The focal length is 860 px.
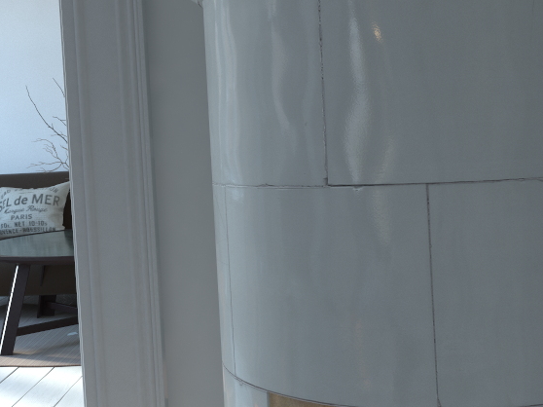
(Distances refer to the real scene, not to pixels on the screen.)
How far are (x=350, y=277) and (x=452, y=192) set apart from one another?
0.18m

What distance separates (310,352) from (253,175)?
0.28 metres

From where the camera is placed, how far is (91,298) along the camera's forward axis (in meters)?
1.81

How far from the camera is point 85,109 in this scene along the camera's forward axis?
178cm

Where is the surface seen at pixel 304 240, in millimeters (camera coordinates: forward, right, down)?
(1258, 46, 53)

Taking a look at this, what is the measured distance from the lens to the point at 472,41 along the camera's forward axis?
1.17 m

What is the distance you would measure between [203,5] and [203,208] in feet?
1.71

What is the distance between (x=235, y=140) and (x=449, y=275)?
39cm

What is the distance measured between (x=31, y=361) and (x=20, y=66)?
2.54 m

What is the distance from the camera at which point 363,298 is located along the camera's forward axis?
1.22 meters

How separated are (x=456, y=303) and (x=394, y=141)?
24cm

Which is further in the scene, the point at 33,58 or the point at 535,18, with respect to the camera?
the point at 33,58

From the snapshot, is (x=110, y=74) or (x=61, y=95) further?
(x=61, y=95)

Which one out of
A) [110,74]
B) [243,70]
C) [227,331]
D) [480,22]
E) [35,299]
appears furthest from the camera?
[35,299]

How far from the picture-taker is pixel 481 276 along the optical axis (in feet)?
3.92

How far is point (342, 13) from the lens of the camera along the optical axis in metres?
1.19

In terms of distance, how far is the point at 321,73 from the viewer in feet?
3.99

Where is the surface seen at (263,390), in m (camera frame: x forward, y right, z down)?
(1.35, -0.01, 0.29)

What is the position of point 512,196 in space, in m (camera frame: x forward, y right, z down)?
(1.19, 0.32, -0.01)

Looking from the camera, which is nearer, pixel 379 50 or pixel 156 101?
pixel 379 50

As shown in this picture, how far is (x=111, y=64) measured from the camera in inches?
69.7

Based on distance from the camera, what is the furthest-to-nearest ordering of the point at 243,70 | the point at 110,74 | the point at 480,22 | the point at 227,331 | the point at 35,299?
the point at 35,299 > the point at 110,74 > the point at 227,331 > the point at 243,70 > the point at 480,22

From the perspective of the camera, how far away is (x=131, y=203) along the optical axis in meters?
1.79
